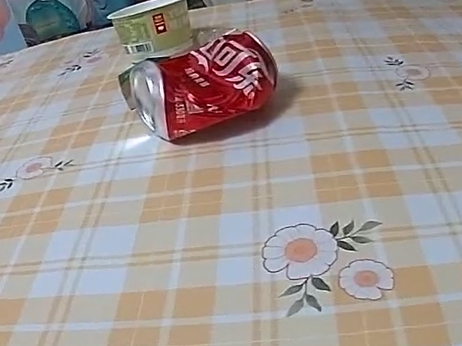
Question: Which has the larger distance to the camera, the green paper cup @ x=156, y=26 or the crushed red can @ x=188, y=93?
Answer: It would be the green paper cup.

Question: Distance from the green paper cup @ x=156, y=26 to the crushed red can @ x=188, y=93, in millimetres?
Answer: I'd say 170 mm.

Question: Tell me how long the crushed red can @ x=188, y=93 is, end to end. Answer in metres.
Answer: Looks like 0.110 m.

